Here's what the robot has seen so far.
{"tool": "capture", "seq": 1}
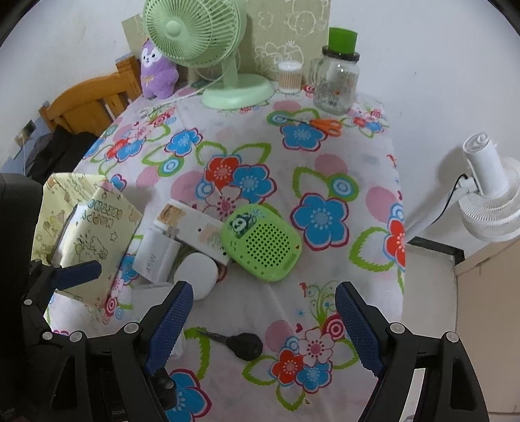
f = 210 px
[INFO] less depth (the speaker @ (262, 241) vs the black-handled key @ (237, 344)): black-handled key
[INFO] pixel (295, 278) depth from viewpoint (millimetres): 233
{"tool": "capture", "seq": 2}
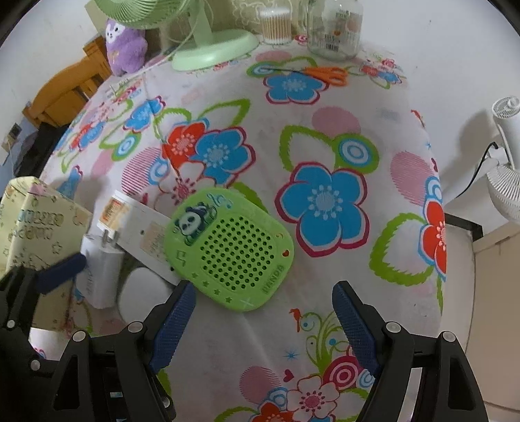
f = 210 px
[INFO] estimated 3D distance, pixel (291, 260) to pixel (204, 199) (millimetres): 78
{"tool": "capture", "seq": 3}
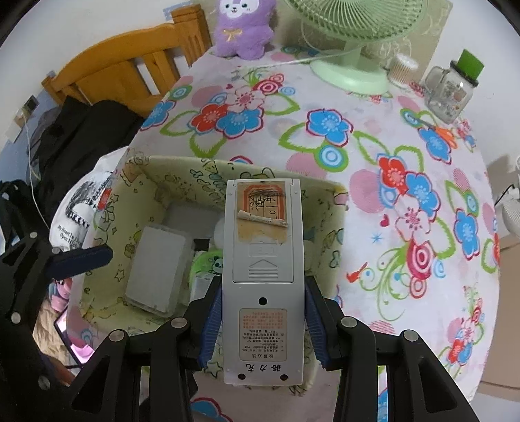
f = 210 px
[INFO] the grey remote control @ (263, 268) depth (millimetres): 108
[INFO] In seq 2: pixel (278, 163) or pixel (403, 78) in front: pixel (278, 163)
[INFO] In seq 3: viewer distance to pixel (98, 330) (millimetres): 113
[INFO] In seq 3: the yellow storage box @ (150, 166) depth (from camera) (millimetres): 177
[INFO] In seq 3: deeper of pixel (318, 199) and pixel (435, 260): pixel (435, 260)
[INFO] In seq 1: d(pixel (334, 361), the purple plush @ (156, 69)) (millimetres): 702
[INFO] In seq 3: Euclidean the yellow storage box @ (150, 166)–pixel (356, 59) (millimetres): 423
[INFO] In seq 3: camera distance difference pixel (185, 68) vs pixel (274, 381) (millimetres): 457
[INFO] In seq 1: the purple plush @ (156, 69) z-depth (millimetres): 431
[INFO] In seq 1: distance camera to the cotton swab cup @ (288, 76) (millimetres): 414
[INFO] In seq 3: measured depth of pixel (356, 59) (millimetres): 321
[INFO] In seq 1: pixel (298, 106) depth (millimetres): 418
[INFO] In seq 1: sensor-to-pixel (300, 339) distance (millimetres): 196
